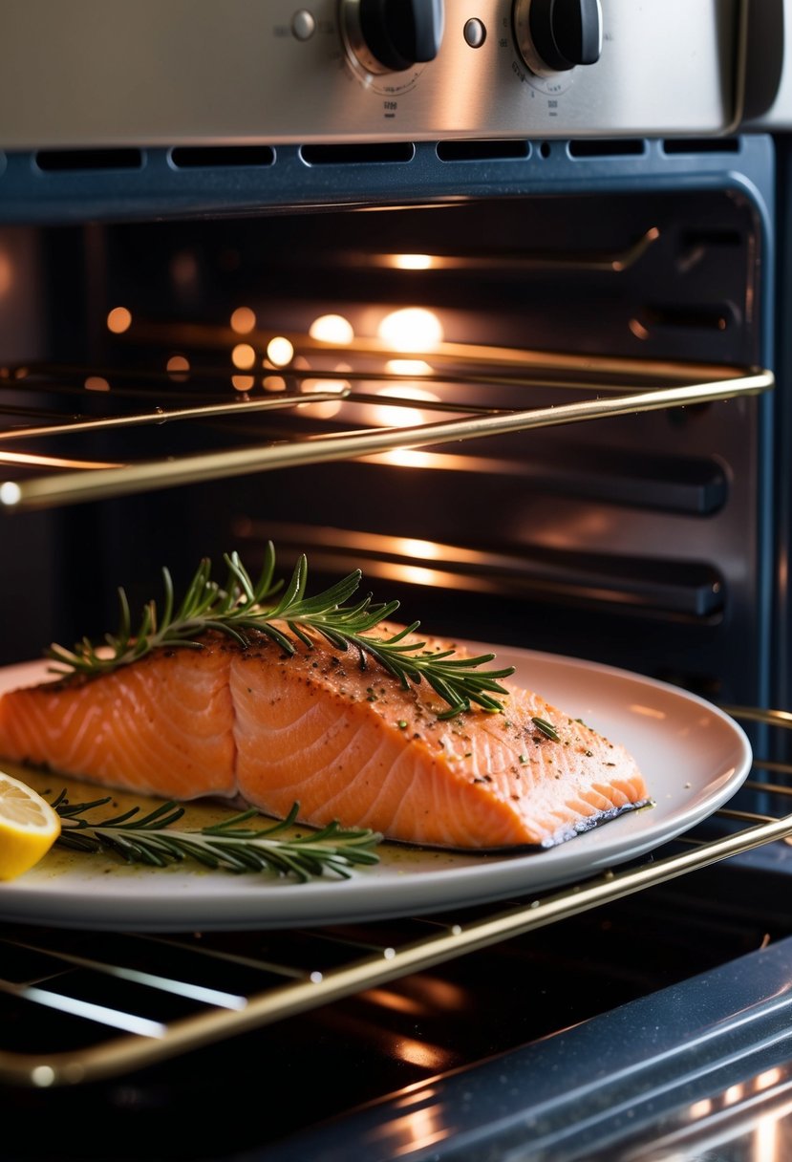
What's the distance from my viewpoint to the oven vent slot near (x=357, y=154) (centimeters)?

106.7 cm

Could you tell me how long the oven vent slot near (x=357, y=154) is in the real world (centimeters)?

5.3 cm

